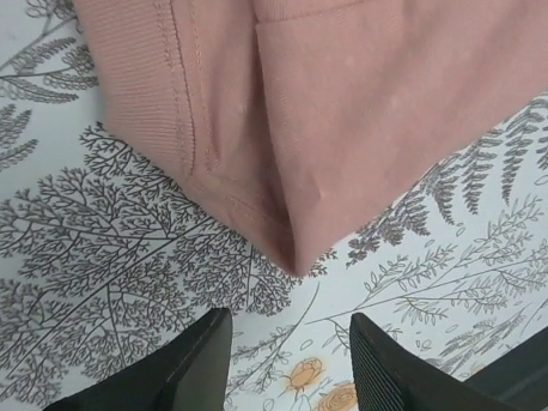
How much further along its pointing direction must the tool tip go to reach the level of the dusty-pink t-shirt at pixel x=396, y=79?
About 45 millimeters.
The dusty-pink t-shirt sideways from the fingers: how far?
Right by 32 millimeters.
